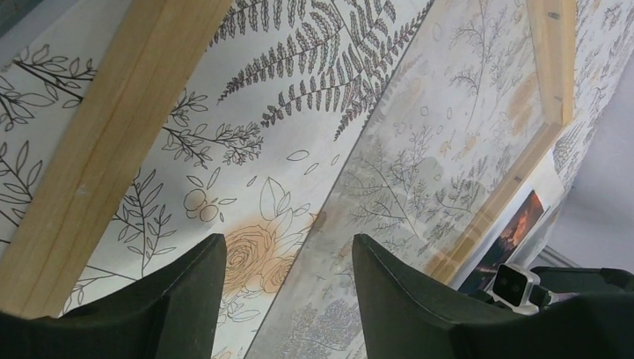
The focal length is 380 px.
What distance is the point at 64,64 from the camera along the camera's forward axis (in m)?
0.090

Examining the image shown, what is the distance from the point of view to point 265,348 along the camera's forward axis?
9.60 inches

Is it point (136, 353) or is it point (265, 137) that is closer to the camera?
point (136, 353)

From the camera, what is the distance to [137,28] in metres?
0.096

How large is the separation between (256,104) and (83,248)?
2.94 inches

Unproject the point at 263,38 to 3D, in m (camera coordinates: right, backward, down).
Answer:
(-0.018, -0.125, -0.046)

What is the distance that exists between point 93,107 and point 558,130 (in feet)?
1.416

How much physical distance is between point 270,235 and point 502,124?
0.232 meters

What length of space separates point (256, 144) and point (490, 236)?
0.434 metres

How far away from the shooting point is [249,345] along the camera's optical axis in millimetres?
226

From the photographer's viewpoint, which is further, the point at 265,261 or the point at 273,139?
the point at 265,261

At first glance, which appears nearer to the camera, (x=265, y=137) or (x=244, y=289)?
(x=265, y=137)

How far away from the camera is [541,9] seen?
23.6cm

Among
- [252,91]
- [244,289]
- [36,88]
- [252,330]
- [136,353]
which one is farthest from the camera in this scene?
[252,330]

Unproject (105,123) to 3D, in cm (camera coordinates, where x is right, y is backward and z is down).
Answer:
(-5.8, -10.1, -1.5)

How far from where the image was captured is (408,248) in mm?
323

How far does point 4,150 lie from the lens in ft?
0.297

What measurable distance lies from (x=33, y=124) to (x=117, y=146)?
2.1cm

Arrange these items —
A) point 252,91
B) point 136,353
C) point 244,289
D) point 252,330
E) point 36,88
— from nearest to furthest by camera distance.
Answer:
1. point 136,353
2. point 36,88
3. point 252,91
4. point 244,289
5. point 252,330

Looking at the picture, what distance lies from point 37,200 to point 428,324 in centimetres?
10.6

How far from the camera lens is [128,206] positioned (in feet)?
0.400

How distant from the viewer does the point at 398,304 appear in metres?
0.088

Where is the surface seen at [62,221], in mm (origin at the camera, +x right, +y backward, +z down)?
(-75, -106, 12)
